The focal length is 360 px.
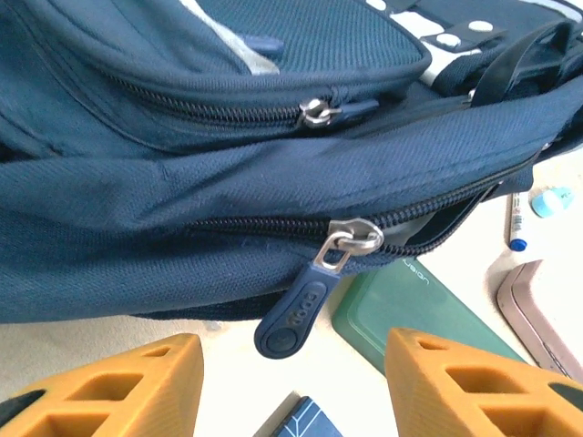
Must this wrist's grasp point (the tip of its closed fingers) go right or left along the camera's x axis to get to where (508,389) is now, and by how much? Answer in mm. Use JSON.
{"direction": "right", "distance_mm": 38}

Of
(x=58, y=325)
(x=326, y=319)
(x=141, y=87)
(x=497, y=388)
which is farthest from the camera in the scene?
(x=326, y=319)

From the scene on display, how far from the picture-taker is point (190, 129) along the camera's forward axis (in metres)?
0.102

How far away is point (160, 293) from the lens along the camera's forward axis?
92mm

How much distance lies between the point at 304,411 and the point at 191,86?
0.155m

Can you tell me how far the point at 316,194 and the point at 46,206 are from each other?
6.4 cm

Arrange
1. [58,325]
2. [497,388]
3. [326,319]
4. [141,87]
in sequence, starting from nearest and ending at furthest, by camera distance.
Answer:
[497,388], [141,87], [58,325], [326,319]

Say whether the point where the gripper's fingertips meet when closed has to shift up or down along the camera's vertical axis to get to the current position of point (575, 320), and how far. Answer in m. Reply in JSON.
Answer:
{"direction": "down", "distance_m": 0.044}

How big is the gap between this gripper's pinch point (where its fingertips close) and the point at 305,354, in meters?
0.109

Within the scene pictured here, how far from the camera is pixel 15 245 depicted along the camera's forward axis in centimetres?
8.8

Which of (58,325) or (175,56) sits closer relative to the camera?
(175,56)

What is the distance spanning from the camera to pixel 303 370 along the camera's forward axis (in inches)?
7.48

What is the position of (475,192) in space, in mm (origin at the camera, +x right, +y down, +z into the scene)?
(55, -8, 104)

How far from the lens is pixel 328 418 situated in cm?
17.6

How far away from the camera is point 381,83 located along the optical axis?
0.421 feet

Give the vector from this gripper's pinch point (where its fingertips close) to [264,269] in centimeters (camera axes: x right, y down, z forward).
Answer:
(-0.8, -2.1, 0.1)

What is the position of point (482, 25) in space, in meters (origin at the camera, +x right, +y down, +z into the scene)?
(0.122, -0.121, 0.222)

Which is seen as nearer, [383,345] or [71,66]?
[71,66]

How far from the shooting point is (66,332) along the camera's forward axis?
15.3 centimetres

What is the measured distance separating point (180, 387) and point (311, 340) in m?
0.133

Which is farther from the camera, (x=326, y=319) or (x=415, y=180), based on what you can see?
(x=326, y=319)

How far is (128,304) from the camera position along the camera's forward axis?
92 mm

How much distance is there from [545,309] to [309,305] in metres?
0.258

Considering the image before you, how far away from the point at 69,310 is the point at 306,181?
0.068m

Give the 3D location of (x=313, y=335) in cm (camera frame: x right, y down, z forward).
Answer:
(1.4, 6.6, 20.1)

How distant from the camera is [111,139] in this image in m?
0.100
